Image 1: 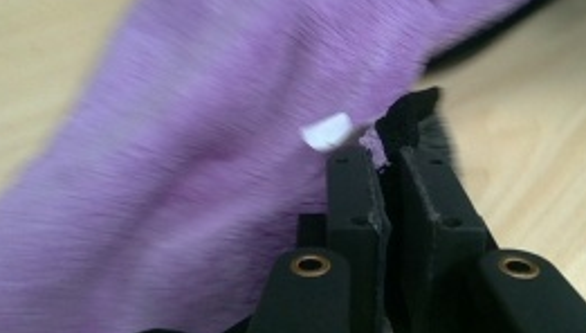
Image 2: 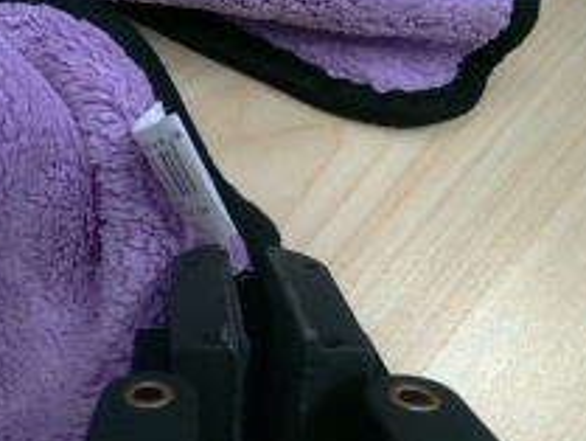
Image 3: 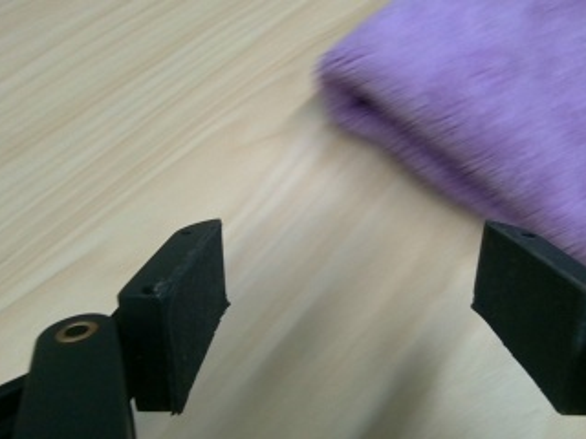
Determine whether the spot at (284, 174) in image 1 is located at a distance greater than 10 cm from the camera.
Yes

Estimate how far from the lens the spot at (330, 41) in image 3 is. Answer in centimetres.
I'd estimate 20.0 cm.

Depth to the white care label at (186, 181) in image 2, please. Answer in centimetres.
8.7 cm, roughly.

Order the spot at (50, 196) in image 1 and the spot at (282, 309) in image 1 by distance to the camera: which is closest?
The spot at (282, 309) in image 1 is nearer.

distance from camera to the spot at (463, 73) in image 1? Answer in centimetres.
It's about 22.9 cm away.

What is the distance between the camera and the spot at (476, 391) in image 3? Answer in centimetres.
Estimated at 11.6 cm.

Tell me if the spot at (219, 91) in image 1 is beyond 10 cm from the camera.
Yes

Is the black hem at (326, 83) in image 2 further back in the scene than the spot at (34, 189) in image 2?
Yes

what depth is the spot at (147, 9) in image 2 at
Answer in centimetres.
Somewhere near 13.8 cm.

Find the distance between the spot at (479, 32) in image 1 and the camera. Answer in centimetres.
Looks like 22.0 cm.

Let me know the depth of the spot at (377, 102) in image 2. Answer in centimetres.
Roughly 14.4 cm from the viewpoint.

